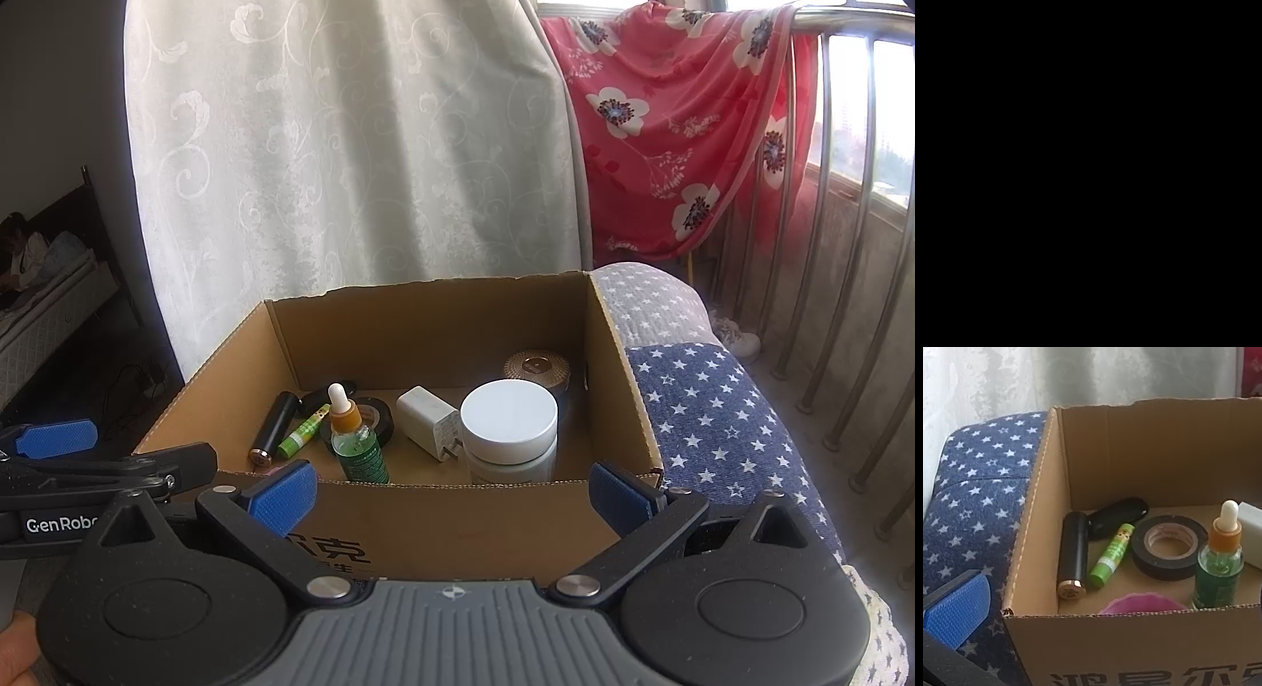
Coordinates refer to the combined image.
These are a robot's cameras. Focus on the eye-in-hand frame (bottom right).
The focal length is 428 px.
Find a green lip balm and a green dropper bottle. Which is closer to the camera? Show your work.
Green lip balm: at (1111, 555), depth ≈ 33.6 cm
Green dropper bottle: at (1219, 563), depth ≈ 27.0 cm
Comparison: 27.0 < 33.6
Closer: green dropper bottle
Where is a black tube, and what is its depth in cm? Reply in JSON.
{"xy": [1074, 554], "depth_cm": 33.0}
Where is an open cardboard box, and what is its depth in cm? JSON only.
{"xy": [1181, 443], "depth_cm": 36.9}
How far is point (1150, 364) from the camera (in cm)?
115.6
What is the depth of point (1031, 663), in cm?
19.9
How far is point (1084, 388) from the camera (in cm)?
104.1
